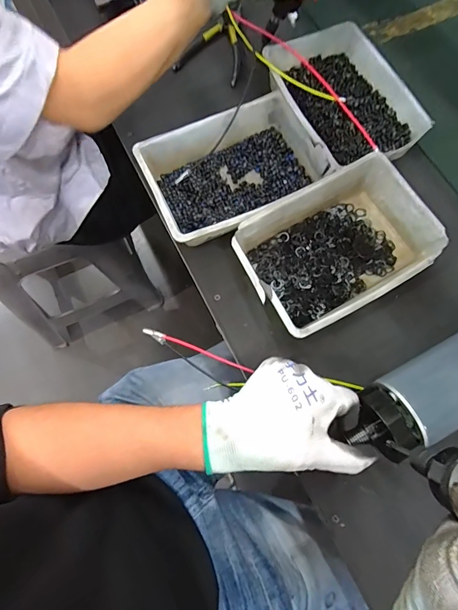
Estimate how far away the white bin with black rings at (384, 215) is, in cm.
42.0
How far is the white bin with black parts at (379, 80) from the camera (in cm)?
49.2
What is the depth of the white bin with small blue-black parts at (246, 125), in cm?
45.4
